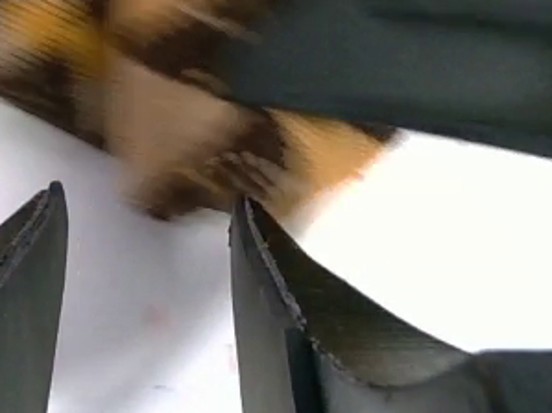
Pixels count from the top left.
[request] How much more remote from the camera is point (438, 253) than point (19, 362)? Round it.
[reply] Approximately 13cm
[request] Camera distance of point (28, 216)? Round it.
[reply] Approximately 12cm
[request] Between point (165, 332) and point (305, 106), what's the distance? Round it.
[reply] Approximately 7cm
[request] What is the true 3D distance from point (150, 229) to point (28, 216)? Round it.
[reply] Approximately 7cm
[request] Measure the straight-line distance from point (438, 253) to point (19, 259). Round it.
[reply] Approximately 16cm
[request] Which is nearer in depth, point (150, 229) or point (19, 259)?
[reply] Point (19, 259)
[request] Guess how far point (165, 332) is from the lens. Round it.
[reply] Approximately 19cm
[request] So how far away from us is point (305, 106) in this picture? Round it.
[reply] Approximately 15cm
